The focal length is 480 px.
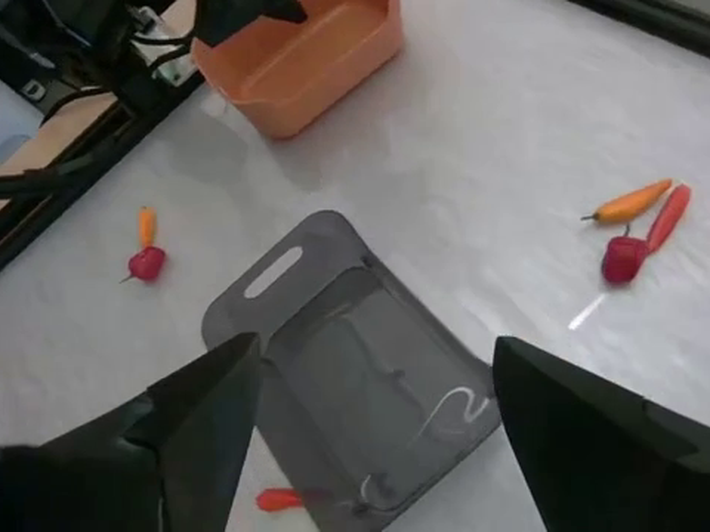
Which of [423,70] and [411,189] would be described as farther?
[423,70]

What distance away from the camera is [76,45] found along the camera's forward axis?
46.2cm

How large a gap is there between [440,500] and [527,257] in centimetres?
19.1

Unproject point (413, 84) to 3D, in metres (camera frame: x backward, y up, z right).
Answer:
(-0.484, 0.181, 0.058)

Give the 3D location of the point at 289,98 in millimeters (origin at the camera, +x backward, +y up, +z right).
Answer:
(-458, 160, -63)

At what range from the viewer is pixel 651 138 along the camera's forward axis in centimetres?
38.7

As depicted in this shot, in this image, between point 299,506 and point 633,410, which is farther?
point 299,506

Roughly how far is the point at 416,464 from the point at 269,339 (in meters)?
0.161

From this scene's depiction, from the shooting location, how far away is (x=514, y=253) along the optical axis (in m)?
0.386

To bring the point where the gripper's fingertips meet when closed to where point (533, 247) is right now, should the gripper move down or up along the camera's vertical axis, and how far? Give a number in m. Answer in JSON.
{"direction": "up", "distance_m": 0.034}

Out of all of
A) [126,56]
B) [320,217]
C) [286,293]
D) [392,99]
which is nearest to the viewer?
[320,217]

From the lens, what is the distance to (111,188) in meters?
0.570

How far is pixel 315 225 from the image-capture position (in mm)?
359

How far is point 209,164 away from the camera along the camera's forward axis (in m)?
0.532

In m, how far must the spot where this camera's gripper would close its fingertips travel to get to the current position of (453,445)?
0.264

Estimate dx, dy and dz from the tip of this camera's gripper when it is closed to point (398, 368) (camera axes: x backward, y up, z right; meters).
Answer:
(-0.267, -0.061, 0.027)

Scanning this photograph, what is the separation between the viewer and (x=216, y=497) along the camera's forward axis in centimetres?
7.7

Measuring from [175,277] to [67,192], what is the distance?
21.4 centimetres

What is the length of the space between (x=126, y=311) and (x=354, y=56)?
344mm

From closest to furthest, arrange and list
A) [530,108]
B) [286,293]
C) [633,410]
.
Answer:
[633,410], [286,293], [530,108]

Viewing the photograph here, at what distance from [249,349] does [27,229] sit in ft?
2.019

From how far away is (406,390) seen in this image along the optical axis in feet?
1.207

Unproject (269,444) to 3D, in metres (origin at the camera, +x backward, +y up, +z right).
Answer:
(-0.382, -0.143, -0.069)

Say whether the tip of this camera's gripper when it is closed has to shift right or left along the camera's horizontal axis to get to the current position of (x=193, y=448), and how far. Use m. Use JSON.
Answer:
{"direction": "left", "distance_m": 0.029}

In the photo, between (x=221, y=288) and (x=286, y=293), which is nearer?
(x=286, y=293)

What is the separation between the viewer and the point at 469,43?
482 millimetres

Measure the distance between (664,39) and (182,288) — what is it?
0.491 metres
